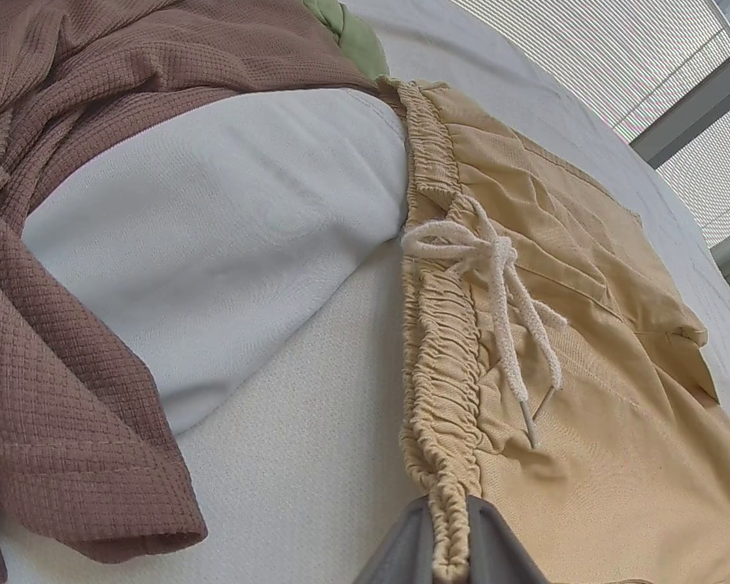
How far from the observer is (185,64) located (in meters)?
0.12

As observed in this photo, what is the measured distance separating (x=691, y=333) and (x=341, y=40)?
0.40 meters

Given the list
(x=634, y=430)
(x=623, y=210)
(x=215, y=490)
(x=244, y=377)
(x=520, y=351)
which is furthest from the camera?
(x=623, y=210)

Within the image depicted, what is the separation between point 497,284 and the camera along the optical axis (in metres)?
0.14

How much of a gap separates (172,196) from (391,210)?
111mm

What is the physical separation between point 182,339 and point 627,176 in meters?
0.84

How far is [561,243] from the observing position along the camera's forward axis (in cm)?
19.5

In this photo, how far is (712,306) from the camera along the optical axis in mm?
474

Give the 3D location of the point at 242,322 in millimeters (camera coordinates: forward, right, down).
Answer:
(122, -45, 10)

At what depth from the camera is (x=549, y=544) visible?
0.11 metres

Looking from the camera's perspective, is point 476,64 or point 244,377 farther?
point 476,64

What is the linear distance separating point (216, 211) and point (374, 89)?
171 mm

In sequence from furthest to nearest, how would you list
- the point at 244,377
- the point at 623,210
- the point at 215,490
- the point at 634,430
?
the point at 623,210, the point at 634,430, the point at 244,377, the point at 215,490

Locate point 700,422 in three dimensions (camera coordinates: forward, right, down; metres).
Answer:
(0.198, 0.306, 0.118)

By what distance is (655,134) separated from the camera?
3.194ft

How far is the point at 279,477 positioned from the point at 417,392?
0.06m

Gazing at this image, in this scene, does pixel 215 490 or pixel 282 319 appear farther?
pixel 282 319

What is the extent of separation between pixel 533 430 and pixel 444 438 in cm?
5.8

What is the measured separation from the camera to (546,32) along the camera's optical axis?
34.32 inches

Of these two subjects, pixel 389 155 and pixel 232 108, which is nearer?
pixel 232 108

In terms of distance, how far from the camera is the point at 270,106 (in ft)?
0.48

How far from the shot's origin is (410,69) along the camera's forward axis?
1.079ft

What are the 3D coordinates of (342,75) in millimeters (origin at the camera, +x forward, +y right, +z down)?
(196, -19, -135)
